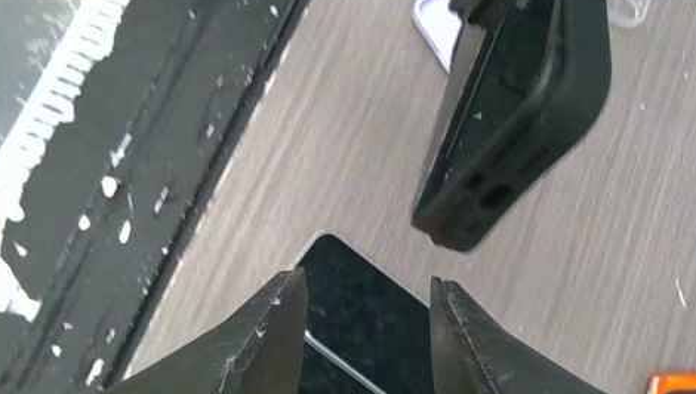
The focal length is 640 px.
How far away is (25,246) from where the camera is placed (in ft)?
1.424

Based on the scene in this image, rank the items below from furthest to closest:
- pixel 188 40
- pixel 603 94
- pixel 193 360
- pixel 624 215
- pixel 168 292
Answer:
pixel 624 215 → pixel 188 40 → pixel 168 292 → pixel 603 94 → pixel 193 360

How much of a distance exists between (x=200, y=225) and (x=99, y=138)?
92mm

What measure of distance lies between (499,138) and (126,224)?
1.172 ft

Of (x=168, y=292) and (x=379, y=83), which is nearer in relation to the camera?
(x=168, y=292)

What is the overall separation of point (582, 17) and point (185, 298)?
1.196 ft

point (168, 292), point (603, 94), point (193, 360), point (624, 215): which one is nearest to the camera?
point (193, 360)

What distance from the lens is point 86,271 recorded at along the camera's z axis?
0.440 meters

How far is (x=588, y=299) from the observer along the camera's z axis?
0.500 metres

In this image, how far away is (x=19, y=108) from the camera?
0.448m

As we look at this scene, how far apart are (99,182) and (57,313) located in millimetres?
92

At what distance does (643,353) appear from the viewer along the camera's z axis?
0.500m

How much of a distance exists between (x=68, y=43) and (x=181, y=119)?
3.64 inches

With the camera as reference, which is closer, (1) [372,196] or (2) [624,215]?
(1) [372,196]

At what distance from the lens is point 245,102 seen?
1.588 ft

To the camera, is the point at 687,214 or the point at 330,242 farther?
the point at 687,214

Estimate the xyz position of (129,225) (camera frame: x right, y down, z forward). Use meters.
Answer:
(-0.151, 0.020, 0.450)

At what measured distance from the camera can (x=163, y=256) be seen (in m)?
0.452

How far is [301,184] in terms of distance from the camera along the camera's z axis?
0.476 meters

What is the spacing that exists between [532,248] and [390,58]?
186 millimetres

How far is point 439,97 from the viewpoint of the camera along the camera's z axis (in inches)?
19.91

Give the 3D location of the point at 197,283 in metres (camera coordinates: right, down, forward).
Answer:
(-0.105, 0.061, 0.453)

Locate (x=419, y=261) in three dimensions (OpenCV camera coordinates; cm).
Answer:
(5.5, 4.9, 48.2)
